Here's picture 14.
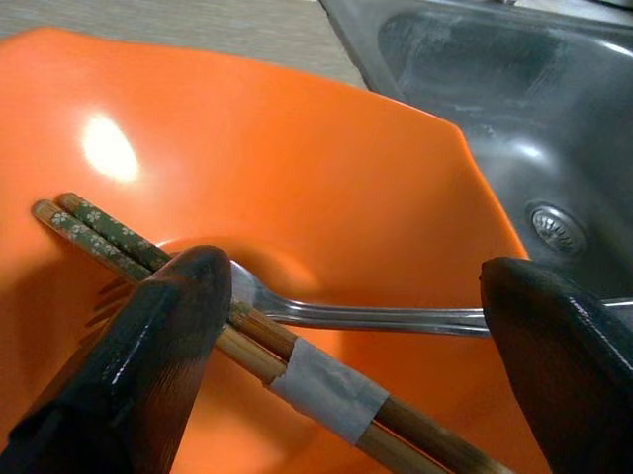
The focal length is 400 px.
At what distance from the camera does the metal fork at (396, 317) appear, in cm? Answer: ~14.3 centimetres
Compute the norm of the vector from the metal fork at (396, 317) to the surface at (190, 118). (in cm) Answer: ~11.1 centimetres
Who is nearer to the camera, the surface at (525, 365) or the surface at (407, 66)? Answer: The surface at (525, 365)
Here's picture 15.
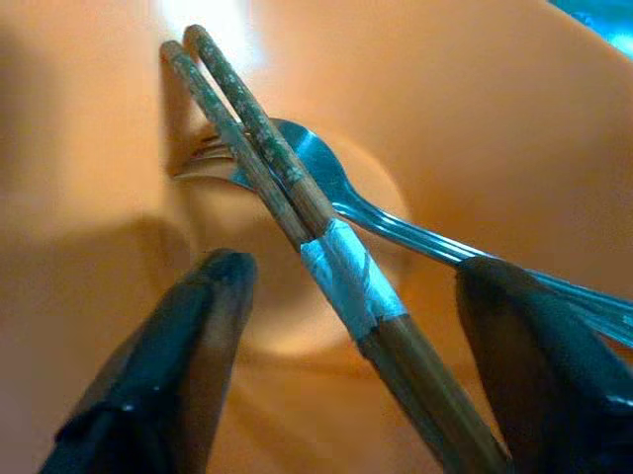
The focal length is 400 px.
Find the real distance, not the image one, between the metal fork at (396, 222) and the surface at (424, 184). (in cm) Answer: ~2.1 centimetres
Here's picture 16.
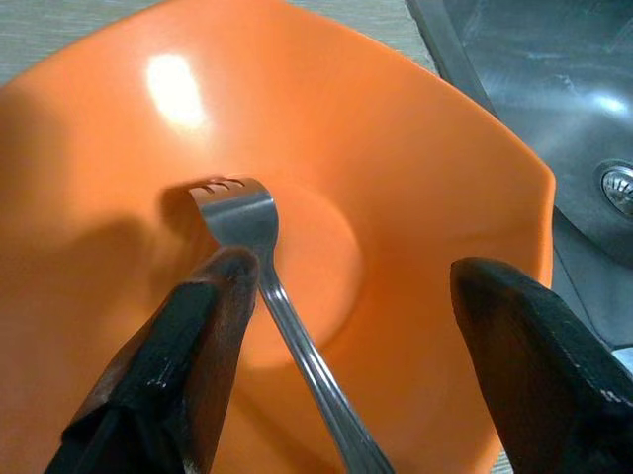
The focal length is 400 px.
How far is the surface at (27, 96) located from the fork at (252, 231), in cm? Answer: ~8.4 centimetres
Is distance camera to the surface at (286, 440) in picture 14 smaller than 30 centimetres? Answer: Yes
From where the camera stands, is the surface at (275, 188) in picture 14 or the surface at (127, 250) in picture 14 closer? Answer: The surface at (127, 250) in picture 14
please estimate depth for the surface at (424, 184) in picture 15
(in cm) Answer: ~15.6 centimetres
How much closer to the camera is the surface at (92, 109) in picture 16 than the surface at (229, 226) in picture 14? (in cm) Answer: 3.3 centimetres
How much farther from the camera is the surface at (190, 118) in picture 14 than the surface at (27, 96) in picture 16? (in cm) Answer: 3.3 centimetres
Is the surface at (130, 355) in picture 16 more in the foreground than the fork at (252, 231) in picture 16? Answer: Yes
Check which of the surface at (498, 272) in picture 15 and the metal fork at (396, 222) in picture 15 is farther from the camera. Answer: The metal fork at (396, 222) in picture 15
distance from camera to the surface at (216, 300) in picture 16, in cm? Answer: ~7.5 centimetres
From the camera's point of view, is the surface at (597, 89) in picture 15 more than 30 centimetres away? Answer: No
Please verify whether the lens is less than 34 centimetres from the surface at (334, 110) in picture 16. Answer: Yes
